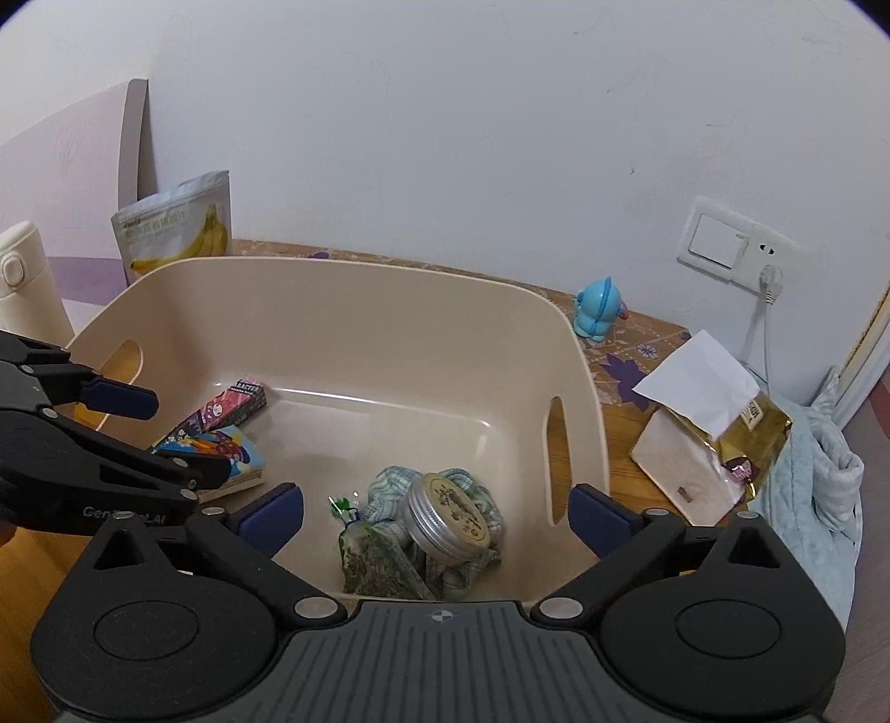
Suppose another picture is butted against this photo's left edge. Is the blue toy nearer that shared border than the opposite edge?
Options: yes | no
no
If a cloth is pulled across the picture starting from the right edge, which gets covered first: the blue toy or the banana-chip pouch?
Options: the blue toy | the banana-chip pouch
the blue toy
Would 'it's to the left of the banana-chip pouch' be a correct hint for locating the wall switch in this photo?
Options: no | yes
no
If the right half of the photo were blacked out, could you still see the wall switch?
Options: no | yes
no
